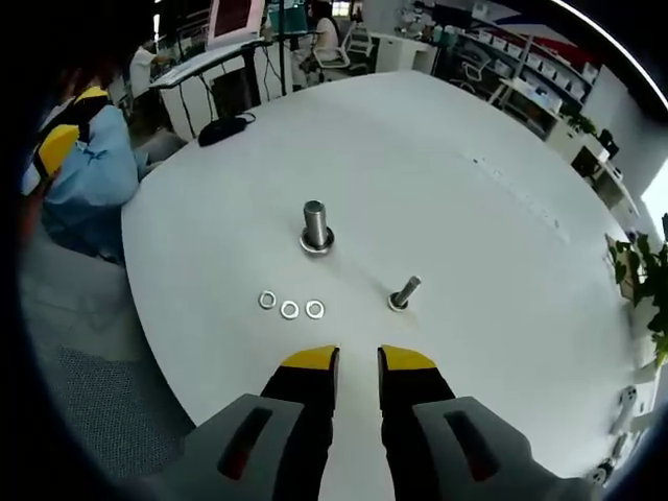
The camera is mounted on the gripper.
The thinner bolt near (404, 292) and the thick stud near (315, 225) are 10 cm apart.
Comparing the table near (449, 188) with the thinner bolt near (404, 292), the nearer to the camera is the thinner bolt.
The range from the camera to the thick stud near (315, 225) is 20 cm.
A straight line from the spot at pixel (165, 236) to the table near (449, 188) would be 44 cm long.
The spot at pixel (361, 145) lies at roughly 35 cm from the camera.
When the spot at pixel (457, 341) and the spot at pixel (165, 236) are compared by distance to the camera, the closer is the spot at pixel (457, 341).
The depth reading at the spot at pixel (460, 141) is 40 cm.
